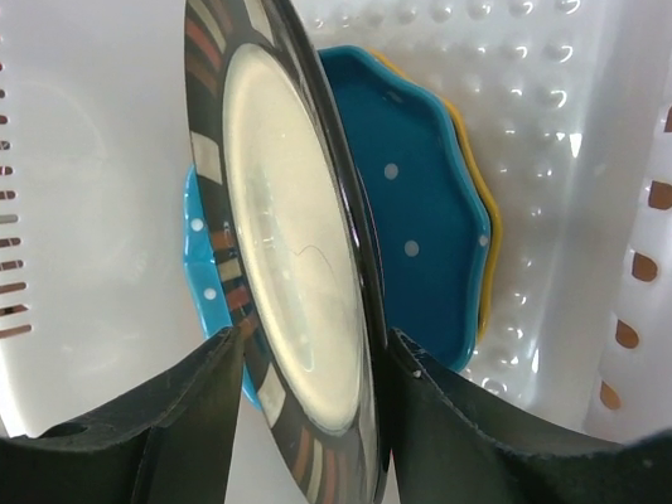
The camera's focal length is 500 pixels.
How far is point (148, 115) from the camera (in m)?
0.280
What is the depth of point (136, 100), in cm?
27.3
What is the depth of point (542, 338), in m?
0.230
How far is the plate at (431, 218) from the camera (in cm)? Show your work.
Physical size ≈ 13.4 cm
Edges: (387, 68), (462, 368)
Apparent size = √((462 - 387)² + (368 - 68)²) = 309 px
Distance from the camera = focal length × physical size / apparent size = 500 × 13.4 / 309 = 21.7 cm
